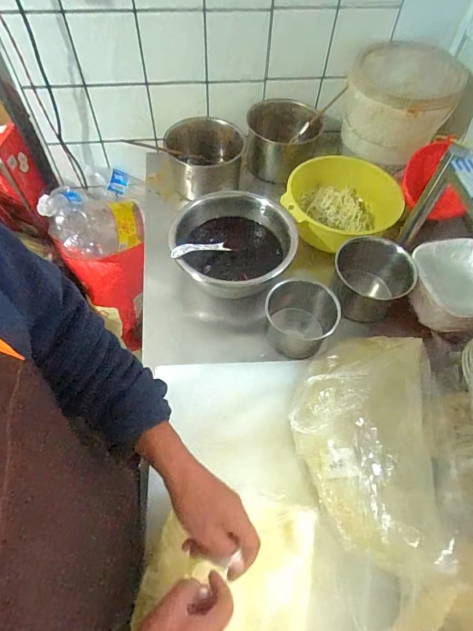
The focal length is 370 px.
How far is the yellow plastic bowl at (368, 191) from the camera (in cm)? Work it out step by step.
Endpoints: (280, 203), (405, 203)
Actual span ≈ 30.5 cm
Span in the image = 405 - 280 = 125 px
Distance = focal length · actual span / span in the image = 370 · 30.5 / 125 = 90.3 cm
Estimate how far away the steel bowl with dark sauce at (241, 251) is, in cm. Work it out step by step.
Endpoints: (168, 245), (298, 245)
Actual span ≈ 28.0 cm
Span in the image = 298 - 168 = 130 px
Distance = focal length · actual span / span in the image = 370 · 28.0 / 130 = 79.7 cm
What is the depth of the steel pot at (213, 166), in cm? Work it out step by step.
Endpoints: (194, 117), (194, 200)
Actual span ≈ 22.1 cm
Span in the image = 200 - 117 = 83 px
Distance = focal length · actual span / span in the image = 370 · 22.1 / 83 = 98.5 cm
